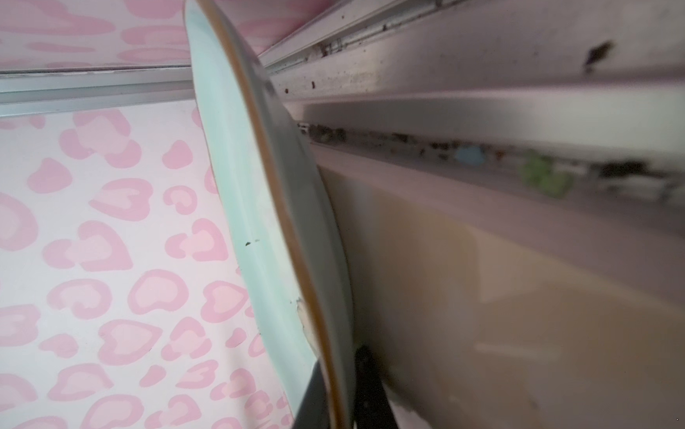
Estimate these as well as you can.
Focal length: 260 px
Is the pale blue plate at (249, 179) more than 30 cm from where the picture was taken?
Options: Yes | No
No
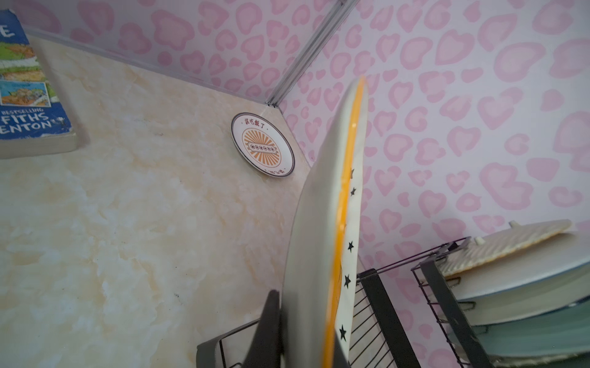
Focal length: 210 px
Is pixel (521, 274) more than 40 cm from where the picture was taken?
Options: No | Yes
No
